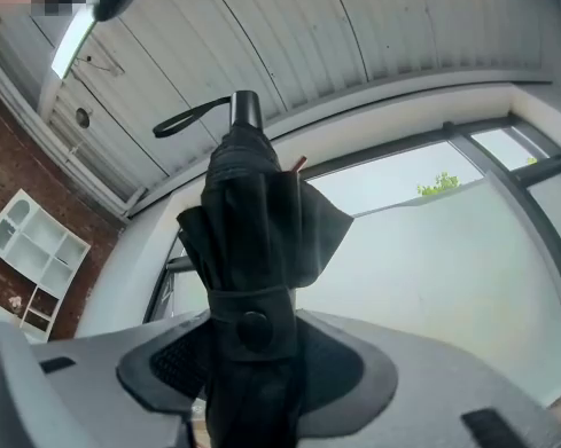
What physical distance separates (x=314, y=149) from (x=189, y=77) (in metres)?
1.19

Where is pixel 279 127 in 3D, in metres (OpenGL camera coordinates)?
(0.007, 0.754, -1.267)

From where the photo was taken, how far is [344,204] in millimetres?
1142

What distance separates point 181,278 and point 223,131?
1.42 metres

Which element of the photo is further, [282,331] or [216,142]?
[216,142]

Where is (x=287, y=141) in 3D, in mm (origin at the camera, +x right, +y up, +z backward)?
(63, 625, -1254)

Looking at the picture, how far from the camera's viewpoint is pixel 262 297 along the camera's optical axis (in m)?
0.09

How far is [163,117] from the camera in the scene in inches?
50.07

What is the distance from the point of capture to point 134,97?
1066 mm

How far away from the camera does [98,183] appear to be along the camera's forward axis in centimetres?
135.2

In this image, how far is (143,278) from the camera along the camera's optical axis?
111.0 centimetres

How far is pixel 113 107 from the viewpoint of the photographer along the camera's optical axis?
1.07 m

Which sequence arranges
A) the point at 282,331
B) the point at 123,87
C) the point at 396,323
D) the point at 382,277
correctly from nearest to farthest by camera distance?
the point at 282,331
the point at 396,323
the point at 382,277
the point at 123,87

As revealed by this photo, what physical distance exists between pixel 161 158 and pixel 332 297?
2.11 metres

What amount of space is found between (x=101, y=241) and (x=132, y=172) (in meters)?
1.02

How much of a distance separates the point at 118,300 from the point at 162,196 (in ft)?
4.51

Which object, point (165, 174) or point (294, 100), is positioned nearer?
point (294, 100)

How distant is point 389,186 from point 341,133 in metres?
0.51

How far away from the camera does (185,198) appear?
168.7 centimetres

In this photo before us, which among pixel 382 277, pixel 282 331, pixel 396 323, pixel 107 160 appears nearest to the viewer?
pixel 282 331

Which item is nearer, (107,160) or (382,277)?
(382,277)

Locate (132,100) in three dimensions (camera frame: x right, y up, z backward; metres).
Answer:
(-1.354, 1.214, -1.078)

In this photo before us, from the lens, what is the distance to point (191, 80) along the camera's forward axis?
1071 mm
